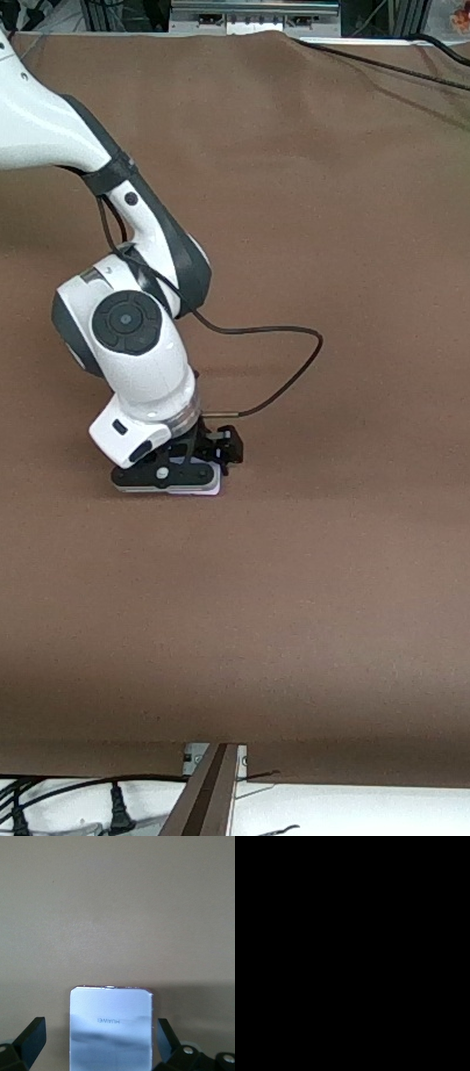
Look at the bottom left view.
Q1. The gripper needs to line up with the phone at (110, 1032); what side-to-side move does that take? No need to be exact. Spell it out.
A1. seven millimetres to the right

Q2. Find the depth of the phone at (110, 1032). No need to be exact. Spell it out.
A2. one hundred sixty-three millimetres

